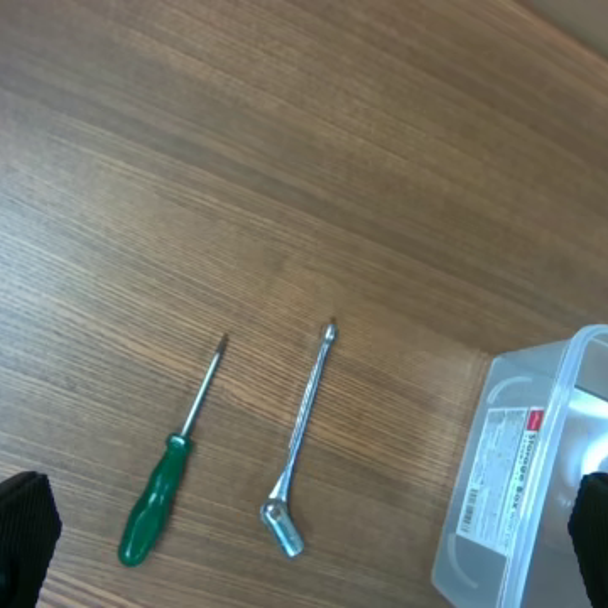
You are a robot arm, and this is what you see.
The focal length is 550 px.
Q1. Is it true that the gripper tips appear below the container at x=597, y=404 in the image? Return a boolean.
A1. True.

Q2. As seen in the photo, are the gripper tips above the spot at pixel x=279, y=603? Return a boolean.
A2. True.

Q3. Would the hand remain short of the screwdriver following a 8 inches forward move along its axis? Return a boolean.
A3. false

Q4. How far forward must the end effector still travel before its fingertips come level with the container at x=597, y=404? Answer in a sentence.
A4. The axial distance from the jaws to the container is 10 inches.

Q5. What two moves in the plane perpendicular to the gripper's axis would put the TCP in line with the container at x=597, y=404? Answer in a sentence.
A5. It's 8 inches to the right and 7 inches down in the gripper's frame.

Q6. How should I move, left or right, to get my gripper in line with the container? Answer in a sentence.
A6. The lateral correction needed for the container is to the right.

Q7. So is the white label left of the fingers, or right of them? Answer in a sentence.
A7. To grasp the white label, the jaws have to slide right.

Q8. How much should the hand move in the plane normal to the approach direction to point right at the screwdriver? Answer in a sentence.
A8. Lining the jaws up with the screwdriver requires a translation of 4 inches to the left and 7 inches down.

